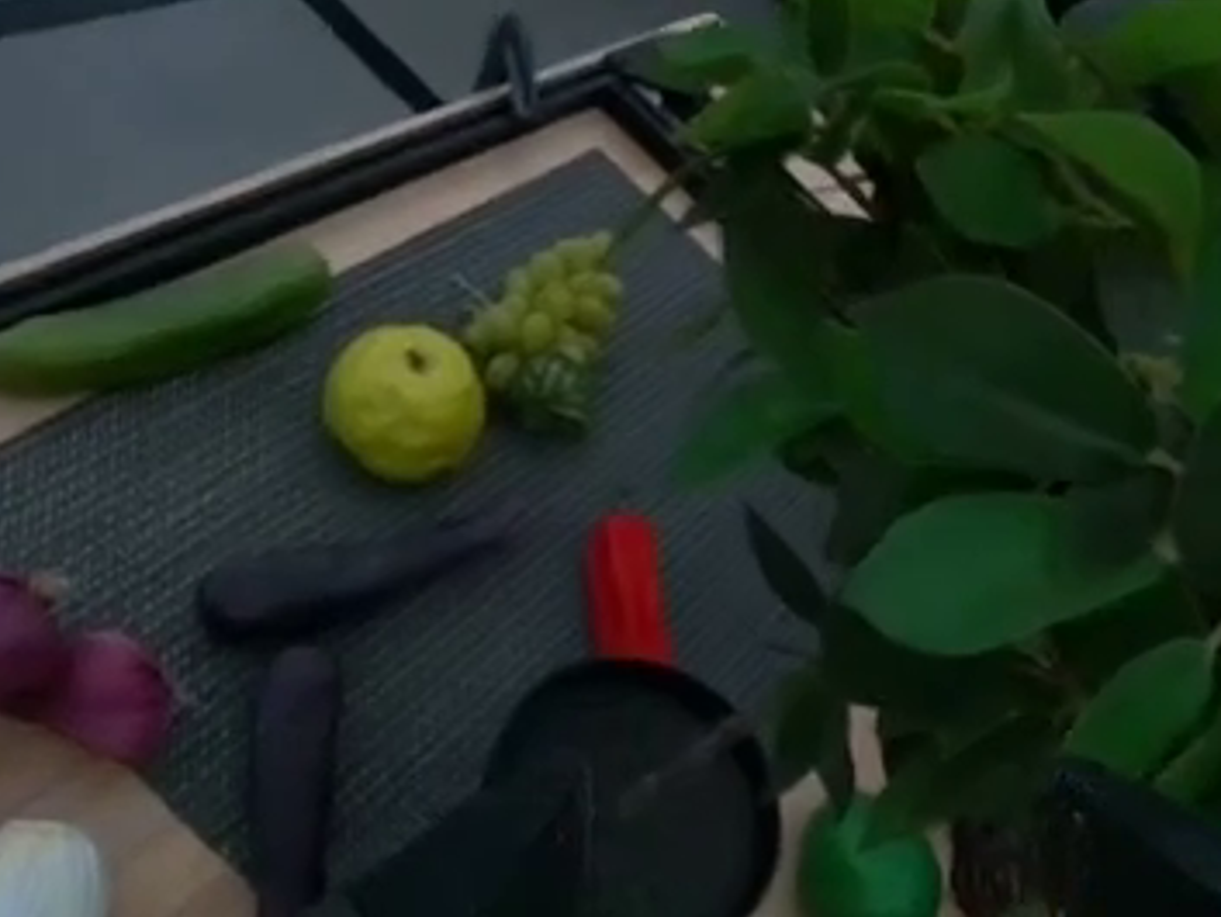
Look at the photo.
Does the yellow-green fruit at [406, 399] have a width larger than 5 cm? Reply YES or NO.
YES
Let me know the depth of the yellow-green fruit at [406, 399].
About 51.9 cm from the camera.
